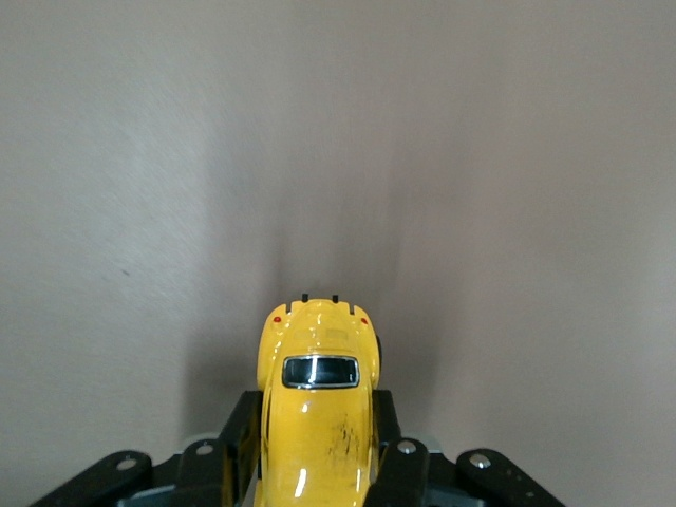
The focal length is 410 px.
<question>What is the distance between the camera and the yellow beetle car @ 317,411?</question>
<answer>5.6 inches</answer>
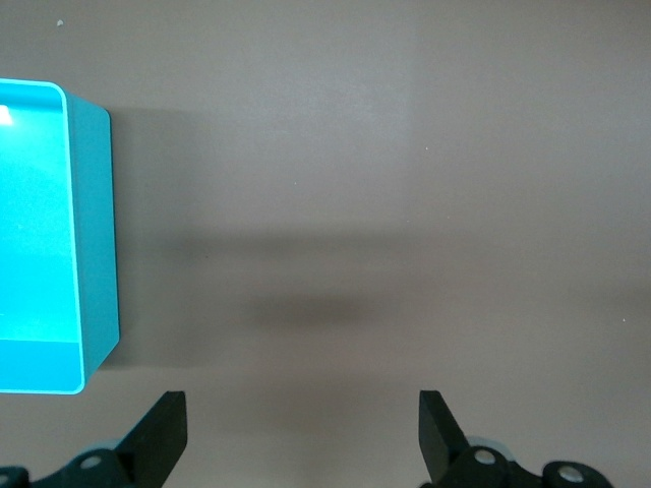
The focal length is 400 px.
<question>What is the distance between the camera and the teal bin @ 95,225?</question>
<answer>17.1 inches</answer>
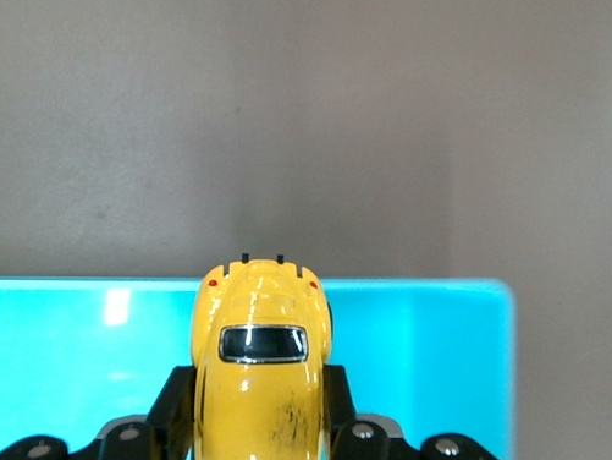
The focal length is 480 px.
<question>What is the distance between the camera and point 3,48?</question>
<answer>11.0 inches</answer>
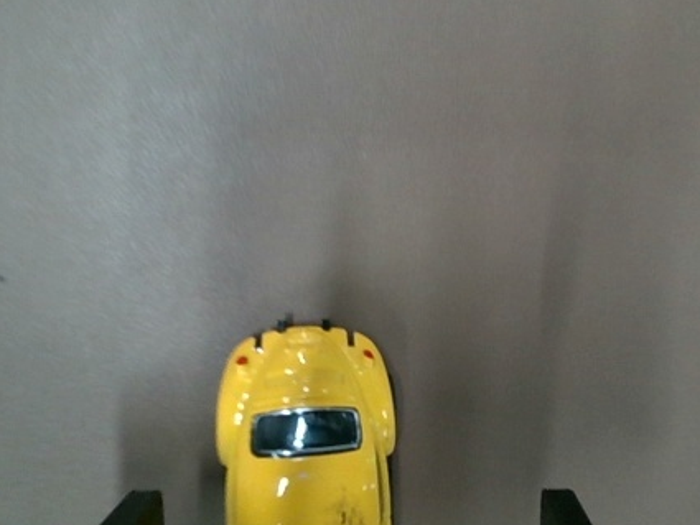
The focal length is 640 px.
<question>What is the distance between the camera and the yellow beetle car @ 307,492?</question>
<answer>5.6 inches</answer>
